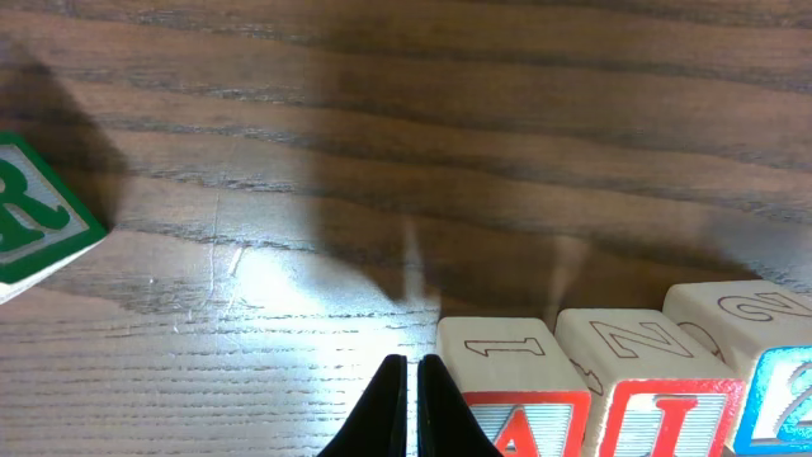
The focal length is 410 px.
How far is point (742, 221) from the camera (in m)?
0.109
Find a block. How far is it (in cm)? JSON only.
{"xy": [666, 399], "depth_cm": 8.6}
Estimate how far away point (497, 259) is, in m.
0.108
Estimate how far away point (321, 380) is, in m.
0.117
